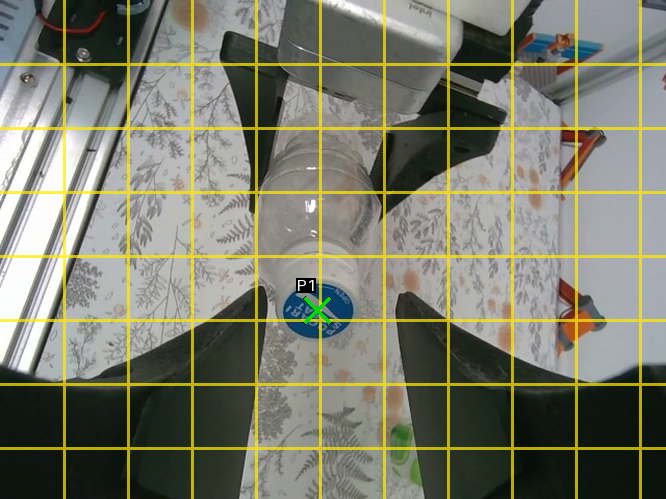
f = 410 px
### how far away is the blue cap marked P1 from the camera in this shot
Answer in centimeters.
14.0

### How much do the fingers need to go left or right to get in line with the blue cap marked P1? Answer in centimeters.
0.4 to the left

